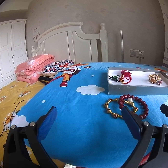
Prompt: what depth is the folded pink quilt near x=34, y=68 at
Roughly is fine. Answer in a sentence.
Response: The depth is 87 centimetres.

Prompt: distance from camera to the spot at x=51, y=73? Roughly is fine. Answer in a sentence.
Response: Its depth is about 70 centimetres.

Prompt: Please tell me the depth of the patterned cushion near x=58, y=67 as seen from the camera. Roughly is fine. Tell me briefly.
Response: About 71 centimetres.

